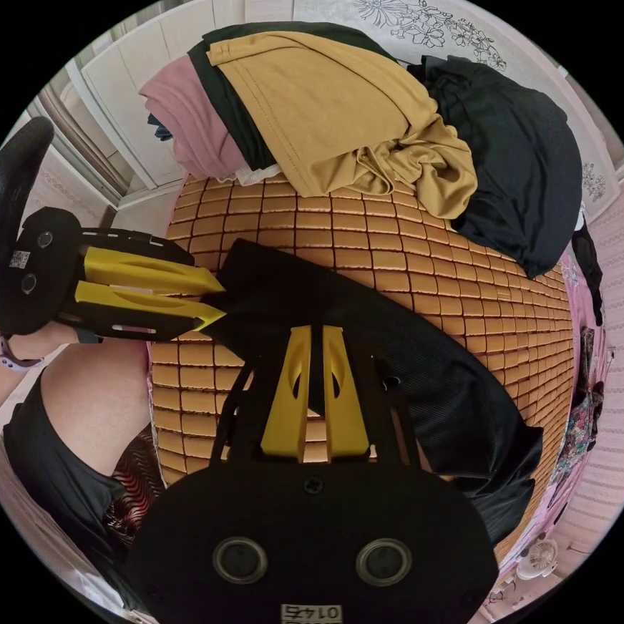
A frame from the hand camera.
Query: Give the depth of point (321, 174) relative to the camera. Report lengths in cm.
Result: about 18.1 cm
Query: Work out how far point (265, 439) is from the camera's viewpoint. Report lengths in cm.
Result: about 5.7 cm
Query: Estimate the distance between the camera and point (195, 390). Report lengths in cm.
Result: about 15.5 cm
Query: Tell me the distance from the viewpoint to point (436, 274). Report lengths in cm.
Result: about 19.4 cm
